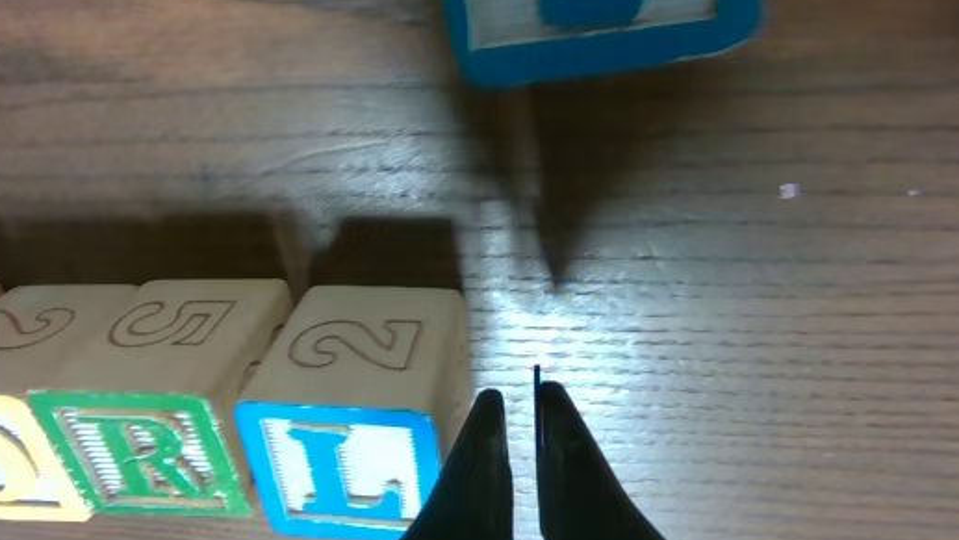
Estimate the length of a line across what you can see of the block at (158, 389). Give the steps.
Actual size ~ 4.0 cm
Opposite edges: (155, 512), (162, 280)
Size in the image = sqrt((162 - 155)**2 + (512 - 280)**2) = 232 px
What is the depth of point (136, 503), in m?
0.10
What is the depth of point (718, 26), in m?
0.06
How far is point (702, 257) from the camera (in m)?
0.10
